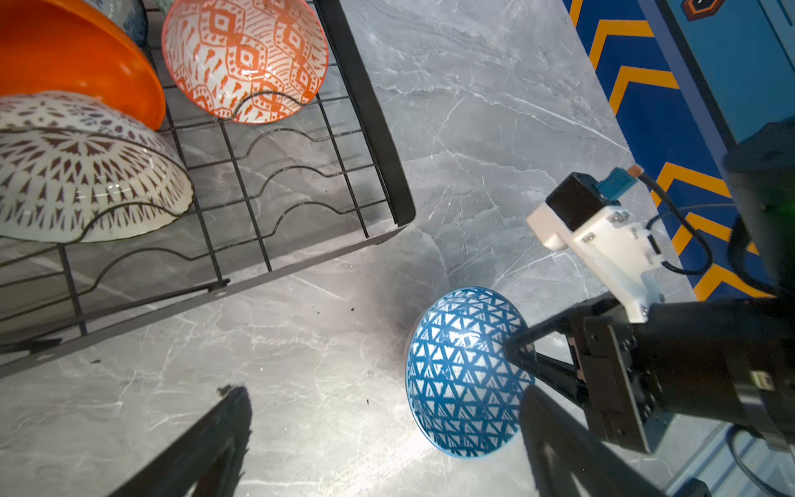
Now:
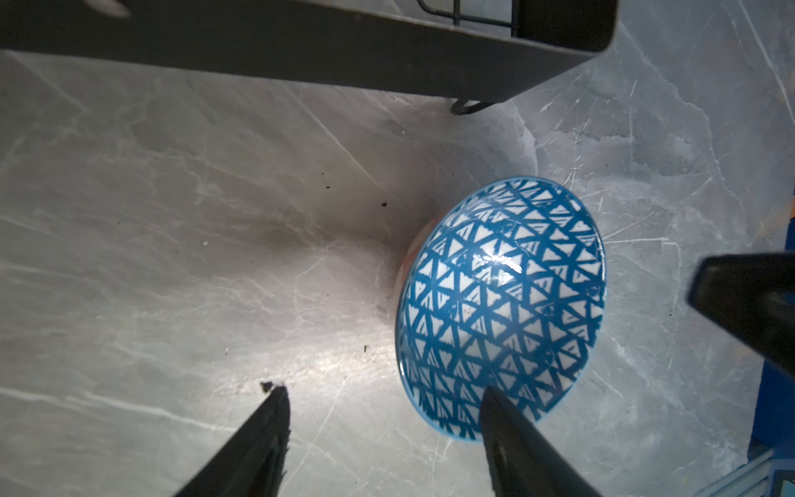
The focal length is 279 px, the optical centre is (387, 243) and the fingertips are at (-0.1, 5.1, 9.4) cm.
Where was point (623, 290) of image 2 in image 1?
[538, 300]
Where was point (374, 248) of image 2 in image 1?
[354, 337]
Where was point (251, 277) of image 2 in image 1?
[289, 380]
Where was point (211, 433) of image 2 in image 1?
[287, 488]
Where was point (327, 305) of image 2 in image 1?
[337, 381]
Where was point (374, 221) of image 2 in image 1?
[350, 321]
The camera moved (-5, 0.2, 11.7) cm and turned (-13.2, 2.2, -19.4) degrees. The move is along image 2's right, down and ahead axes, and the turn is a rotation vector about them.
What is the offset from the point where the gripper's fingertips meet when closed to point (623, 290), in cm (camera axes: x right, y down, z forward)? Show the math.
Match in image 1: (538, 300)
Lens distortion: small
Without the rotation = (538, 300) rotated by (13.2, -2.2, 19.4) degrees = (504, 278)
Disparity in x = 504 - 623 = -119 px
Pixels from centre = 504 - 387 = 117 px
Depth = (focal length * move right - pixels from centre * move ahead) / disparity = (279 * (-5) - 117 * 11.7) / (-119) = (-1395 - 1368.9) / (-119) = -2763.9 / (-119) = 23.2 cm
Right of the camera ≈ 19.7 cm
Down from the camera ≈ 3.7 cm
From the fingertips = (right, down, depth) - fingertips = (19.7, 3.7, 23.2) - (-0.1, 5.1, 9.4) = (19.8, -1.4, 13.8) cm
Between the fingers? no
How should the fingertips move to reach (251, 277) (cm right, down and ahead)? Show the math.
Match in image 1: (289, 380)
Lens distortion: small
Without the rotation = (289, 380) rotated by (13.2, -2.2, 19.4) degrees = (256, 271)
Disparity in y = 271 - 277 = -6 px, too small to triangulate
Depth by eye ≈ 14.2 cm
Right of the camera = (x - centre x) * depth / focal length = (251 - 387) * 14.2 / 279 = -6.9 cm
Down from the camera = (y - centre y) * depth / focal length = (277 - 243) * 14.2 / 279 = 1.7 cm
From the fingertips = (right, down, depth) - fingertips = (-6.9, 1.7, 14.2) - (-0.1, 5.1, 9.4) = (-6.8, -3.4, 4.8) cm
Between the fingers? no
